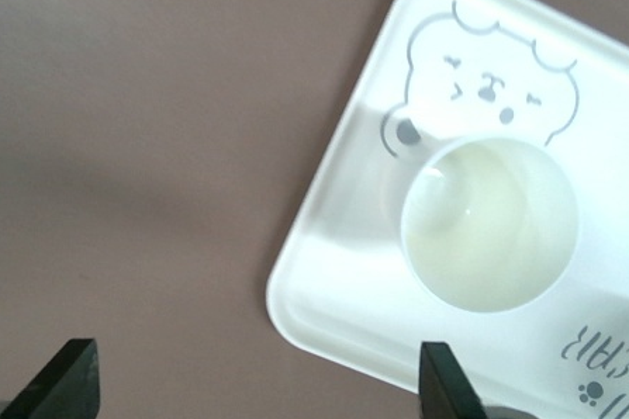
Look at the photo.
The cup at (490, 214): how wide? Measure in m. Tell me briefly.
Approximately 0.088m.
